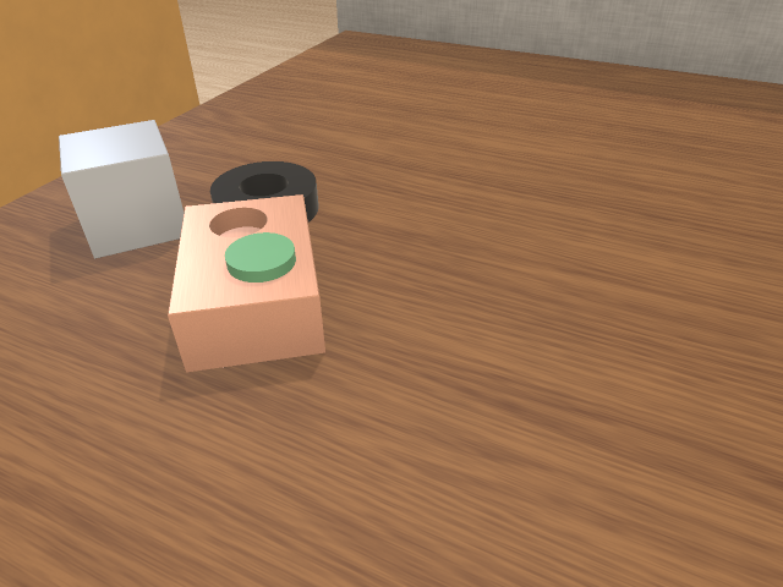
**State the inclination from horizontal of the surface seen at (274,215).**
0 degrees

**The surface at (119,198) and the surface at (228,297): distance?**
13 cm

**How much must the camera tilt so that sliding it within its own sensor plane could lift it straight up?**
39 degrees

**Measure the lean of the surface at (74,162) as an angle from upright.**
90 degrees

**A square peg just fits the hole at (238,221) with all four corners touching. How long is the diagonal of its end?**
3 cm

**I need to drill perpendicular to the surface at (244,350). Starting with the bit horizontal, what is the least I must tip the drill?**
0 degrees

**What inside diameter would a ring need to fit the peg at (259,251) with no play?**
3 cm

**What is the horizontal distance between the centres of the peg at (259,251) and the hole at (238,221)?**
4 cm

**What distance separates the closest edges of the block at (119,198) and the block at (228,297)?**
3 cm

